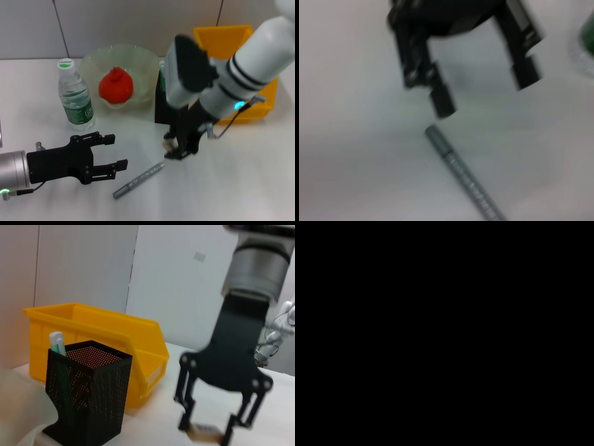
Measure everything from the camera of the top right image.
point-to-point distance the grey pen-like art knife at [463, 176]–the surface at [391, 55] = 16.2 centimetres
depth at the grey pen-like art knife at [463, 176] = 27.1 centimetres
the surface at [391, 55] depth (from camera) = 32.6 centimetres
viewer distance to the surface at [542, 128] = 29.5 centimetres
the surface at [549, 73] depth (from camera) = 32.3 centimetres
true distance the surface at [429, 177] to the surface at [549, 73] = 18.0 centimetres
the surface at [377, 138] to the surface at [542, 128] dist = 17.1 centimetres
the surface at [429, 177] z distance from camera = 27.0 centimetres
